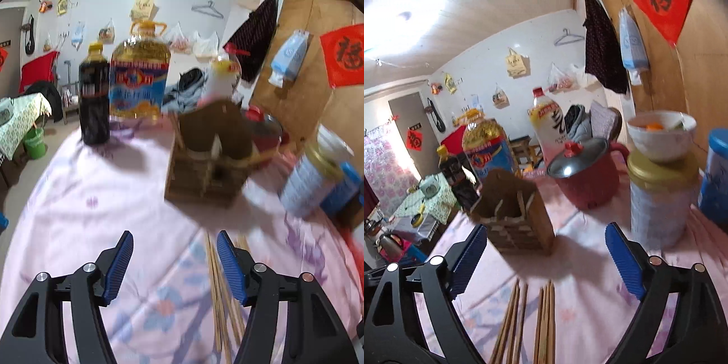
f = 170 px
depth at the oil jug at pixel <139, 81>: 381 mm
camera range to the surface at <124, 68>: 353 mm
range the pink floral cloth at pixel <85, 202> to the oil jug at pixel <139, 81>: 320 mm
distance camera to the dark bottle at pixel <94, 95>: 317 mm
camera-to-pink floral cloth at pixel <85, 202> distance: 286 mm
